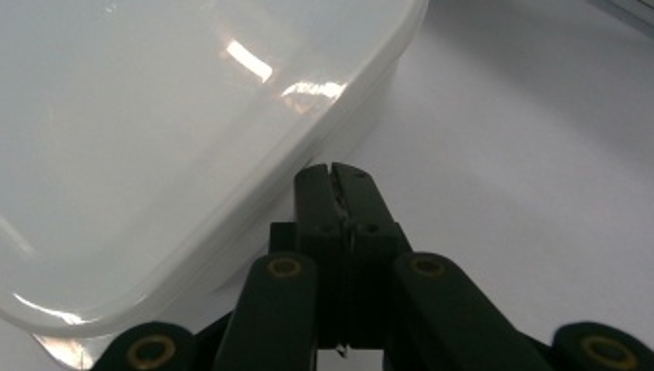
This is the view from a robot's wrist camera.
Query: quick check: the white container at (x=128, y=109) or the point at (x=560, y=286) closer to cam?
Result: The point at (x=560, y=286)
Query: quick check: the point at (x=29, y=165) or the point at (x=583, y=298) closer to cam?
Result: The point at (x=583, y=298)
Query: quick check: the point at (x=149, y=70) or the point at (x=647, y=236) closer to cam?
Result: The point at (x=647, y=236)
